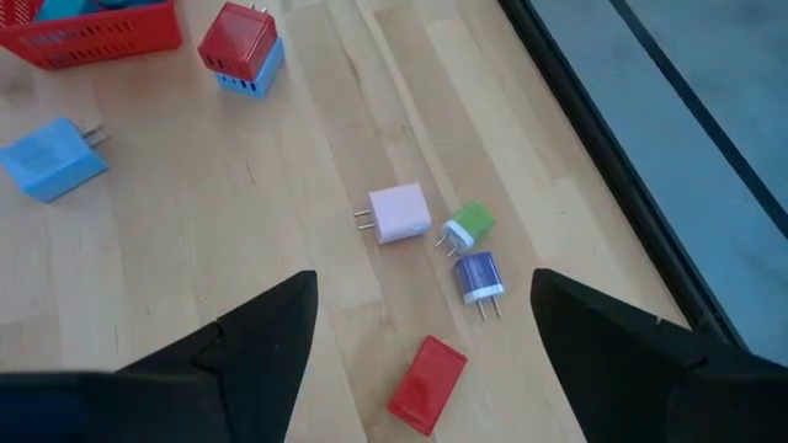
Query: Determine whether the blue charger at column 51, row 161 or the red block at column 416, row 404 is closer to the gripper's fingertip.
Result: the red block
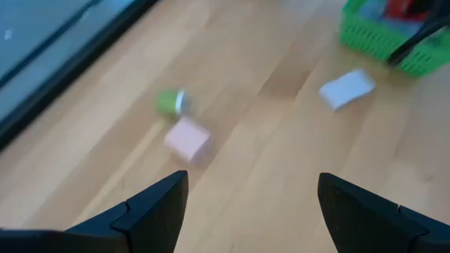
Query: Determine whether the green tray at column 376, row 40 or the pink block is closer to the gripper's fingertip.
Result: the pink block
